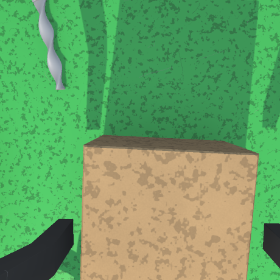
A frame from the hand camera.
[request] The box at (166, 213) and the spot at (149, 111): which of them is farther from the lens?
A. the box at (166, 213)
B. the spot at (149, 111)
[reply] B.
[request] Does the spot at (130, 116) lie beyond 3 inches of the camera?
A. No
B. Yes
[reply] B.
[request] Is the spot at (107, 95) less than 10 inches from the camera?
A. Yes
B. No
[reply] A.
[request] In this picture, how far from the camera is the spot at (232, 112)?
A. 15.8 inches
B. 6.7 inches
C. 10.3 inches
[reply] B.
[request] Does the spot at (15, 65) sit beyond the 3.5 inches mark from the camera?
A. Yes
B. No
[reply] A.
[request] Estimate the true distance between the box at (166, 213) and the spot at (56, 38).
A. 5.0 inches
B. 7.7 inches
[reply] A.
[request] I'd like the distance from the camera to the spot at (56, 38).
A. 6.7 inches
B. 9.9 inches
[reply] A.
